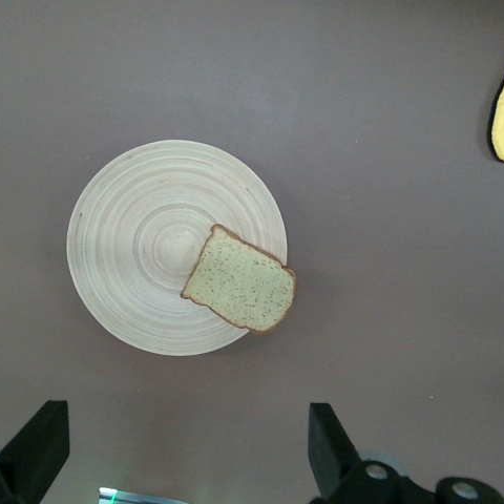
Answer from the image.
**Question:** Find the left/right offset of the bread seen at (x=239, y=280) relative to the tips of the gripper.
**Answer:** Right by 4.1 cm

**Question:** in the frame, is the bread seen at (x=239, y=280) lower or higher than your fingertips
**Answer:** Higher

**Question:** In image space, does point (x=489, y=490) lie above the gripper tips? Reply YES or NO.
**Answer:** NO

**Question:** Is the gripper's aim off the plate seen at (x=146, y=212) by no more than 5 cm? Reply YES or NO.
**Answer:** NO

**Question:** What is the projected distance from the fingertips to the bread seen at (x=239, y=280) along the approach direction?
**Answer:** 39.0 cm

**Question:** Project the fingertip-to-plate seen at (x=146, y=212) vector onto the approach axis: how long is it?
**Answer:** 41.3 cm

